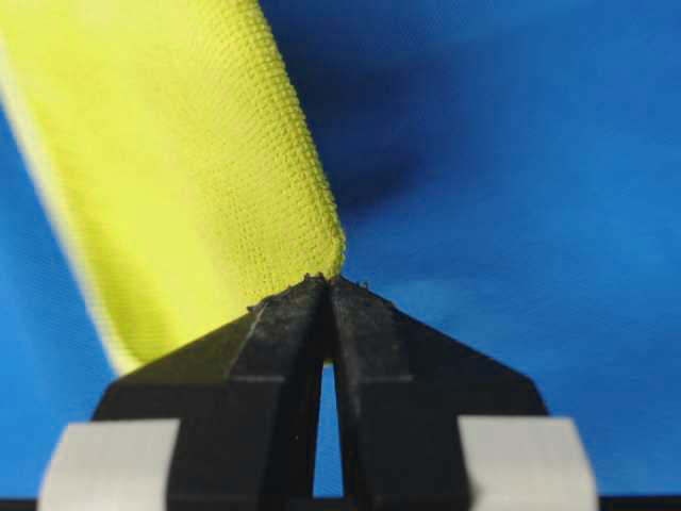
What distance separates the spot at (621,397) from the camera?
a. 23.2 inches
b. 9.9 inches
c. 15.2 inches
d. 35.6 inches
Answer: b
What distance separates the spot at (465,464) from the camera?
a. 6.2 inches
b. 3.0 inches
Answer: b
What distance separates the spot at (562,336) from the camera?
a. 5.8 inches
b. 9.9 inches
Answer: b
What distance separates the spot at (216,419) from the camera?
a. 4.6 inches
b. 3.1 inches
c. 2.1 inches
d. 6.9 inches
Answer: b
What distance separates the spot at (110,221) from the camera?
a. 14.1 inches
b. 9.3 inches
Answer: b
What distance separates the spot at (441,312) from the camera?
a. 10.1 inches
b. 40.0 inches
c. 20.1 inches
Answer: a
